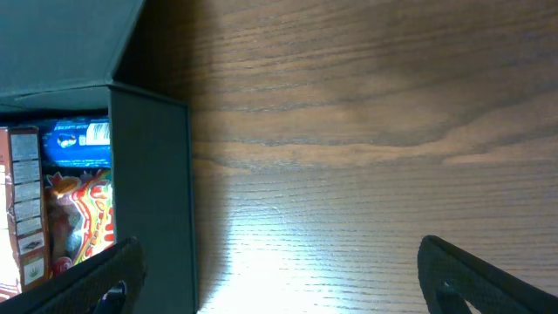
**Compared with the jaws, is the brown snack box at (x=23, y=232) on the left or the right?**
left

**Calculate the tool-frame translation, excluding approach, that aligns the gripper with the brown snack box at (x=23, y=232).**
19.2 cm to the left, 7.0 cm down

